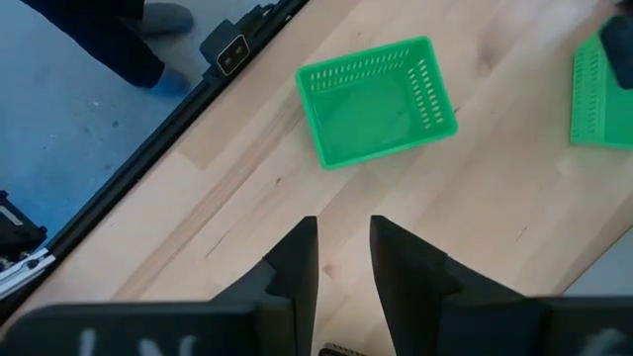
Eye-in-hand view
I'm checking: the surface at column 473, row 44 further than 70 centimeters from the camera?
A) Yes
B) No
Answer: B
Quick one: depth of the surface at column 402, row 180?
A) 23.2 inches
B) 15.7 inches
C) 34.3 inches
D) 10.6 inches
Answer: B
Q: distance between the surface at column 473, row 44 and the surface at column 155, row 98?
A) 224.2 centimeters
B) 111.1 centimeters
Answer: B
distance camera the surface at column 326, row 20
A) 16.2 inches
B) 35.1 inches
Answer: A
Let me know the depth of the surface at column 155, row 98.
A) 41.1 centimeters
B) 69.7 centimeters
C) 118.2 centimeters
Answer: C
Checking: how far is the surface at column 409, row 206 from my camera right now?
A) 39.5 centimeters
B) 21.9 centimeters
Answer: A
